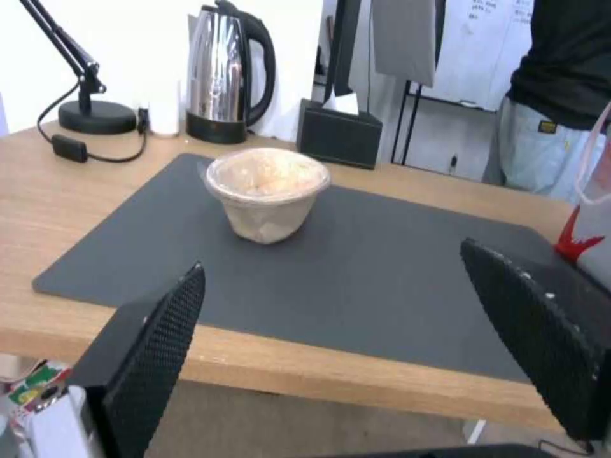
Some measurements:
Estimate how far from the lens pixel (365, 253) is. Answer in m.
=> 0.449 m
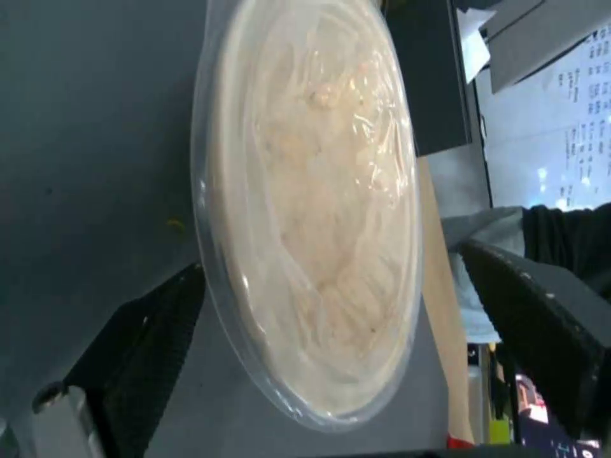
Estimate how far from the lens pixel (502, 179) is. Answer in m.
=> 2.536 m
